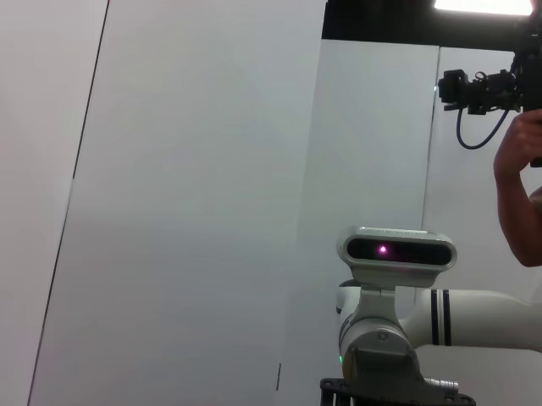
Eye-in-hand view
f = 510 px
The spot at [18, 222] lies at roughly 69.3 centimetres from the camera.
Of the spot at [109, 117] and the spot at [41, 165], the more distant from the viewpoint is the spot at [109, 117].
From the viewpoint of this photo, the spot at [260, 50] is 90.1 centimetres away.
